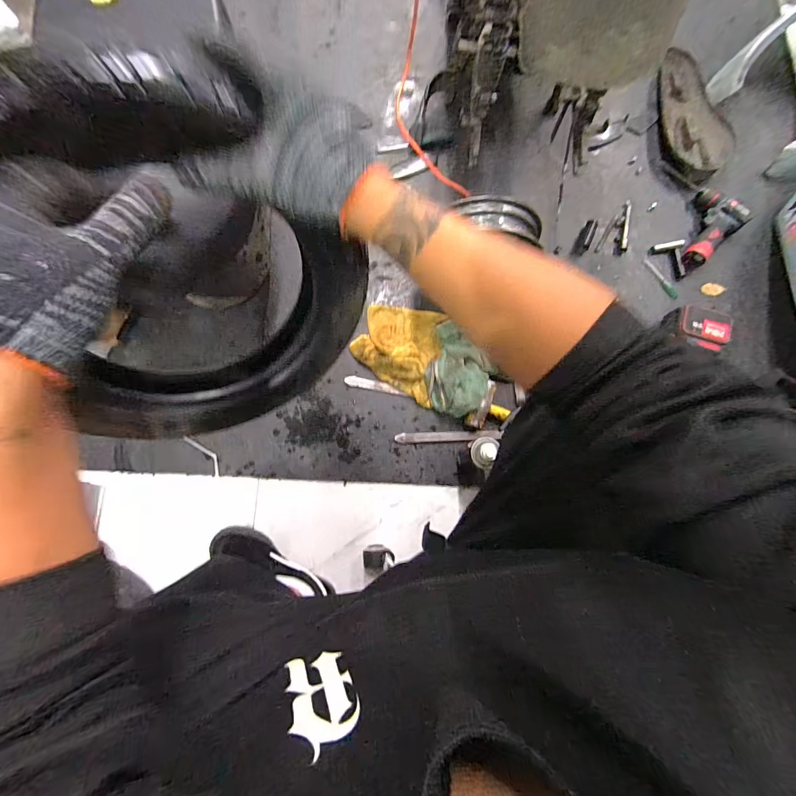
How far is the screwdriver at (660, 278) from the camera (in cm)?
92.9
